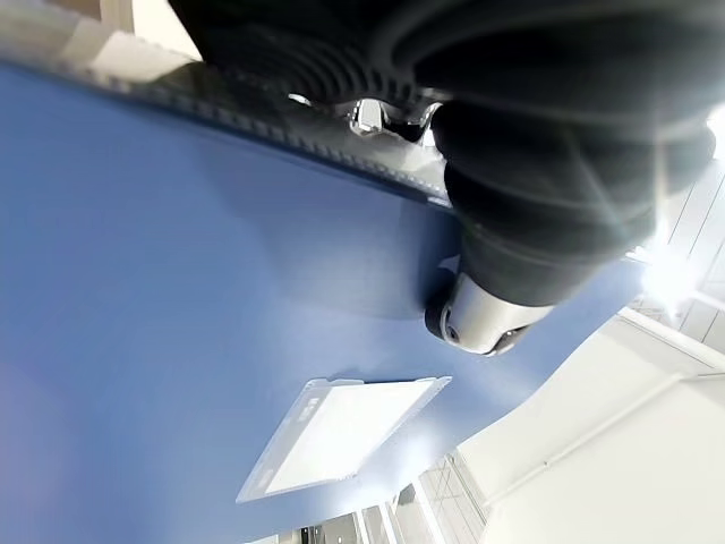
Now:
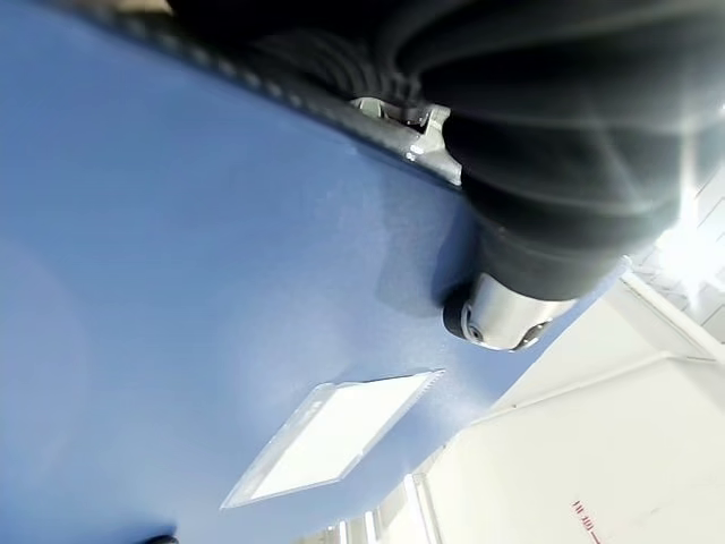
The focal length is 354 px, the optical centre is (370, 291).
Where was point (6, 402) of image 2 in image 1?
out of view
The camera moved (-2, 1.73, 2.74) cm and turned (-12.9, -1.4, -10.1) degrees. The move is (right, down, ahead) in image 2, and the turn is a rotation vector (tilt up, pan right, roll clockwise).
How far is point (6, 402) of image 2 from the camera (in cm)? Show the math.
In image 1: out of view, so can't triangulate
Depth by eye ≈ 8.5 cm
